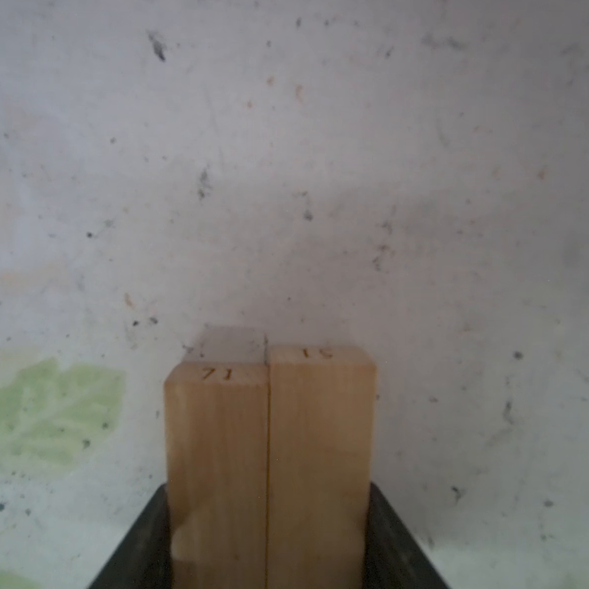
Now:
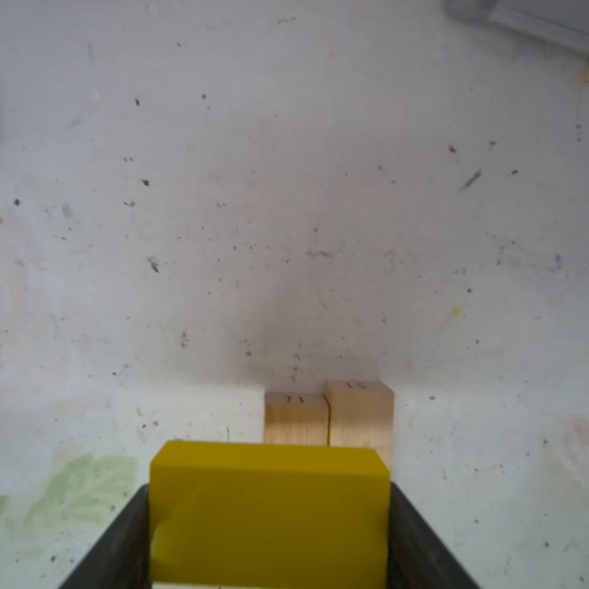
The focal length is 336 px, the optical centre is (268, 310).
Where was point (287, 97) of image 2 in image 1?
out of view
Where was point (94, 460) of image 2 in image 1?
[58, 369]
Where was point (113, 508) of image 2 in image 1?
[87, 445]
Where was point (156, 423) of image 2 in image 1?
[154, 319]
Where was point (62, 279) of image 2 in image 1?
[3, 64]
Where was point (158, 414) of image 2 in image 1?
[158, 305]
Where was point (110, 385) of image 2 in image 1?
[83, 252]
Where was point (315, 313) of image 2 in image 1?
[425, 154]
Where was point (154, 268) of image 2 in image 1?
[159, 53]
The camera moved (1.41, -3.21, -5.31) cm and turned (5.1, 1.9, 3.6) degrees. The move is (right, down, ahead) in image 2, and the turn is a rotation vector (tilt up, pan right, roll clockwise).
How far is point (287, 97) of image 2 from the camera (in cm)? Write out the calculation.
Same point in image 1: out of view, so can't triangulate
Estimated depth ≈ 13.3 cm
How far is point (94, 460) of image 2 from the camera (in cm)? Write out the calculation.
Same point in image 1: (58, 369)
Lens distortion: small, but non-square pixels can throw off triangulation
Estimated depth ≈ 14.2 cm
